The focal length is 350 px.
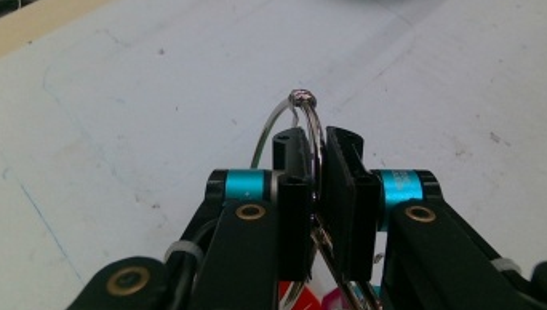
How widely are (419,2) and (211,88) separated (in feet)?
0.73

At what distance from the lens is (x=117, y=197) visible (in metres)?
0.25

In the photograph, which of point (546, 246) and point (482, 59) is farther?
point (482, 59)

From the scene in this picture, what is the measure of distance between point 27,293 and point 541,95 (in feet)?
1.32

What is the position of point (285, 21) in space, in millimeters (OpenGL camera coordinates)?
(11, 127, -324)

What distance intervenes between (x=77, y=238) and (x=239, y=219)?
0.21 metres

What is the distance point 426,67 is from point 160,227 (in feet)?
0.82

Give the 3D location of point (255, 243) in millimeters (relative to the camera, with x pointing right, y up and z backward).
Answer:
(-3, -16, -62)

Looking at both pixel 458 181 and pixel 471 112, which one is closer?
pixel 458 181

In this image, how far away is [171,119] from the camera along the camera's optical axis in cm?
27.6

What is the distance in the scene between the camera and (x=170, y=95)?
287mm

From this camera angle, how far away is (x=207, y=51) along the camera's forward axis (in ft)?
1.01

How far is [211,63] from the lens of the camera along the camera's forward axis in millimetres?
302

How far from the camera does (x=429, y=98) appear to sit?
0.28 meters

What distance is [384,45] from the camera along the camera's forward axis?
308 mm

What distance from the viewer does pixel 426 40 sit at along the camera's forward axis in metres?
0.31

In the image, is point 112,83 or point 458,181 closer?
point 458,181
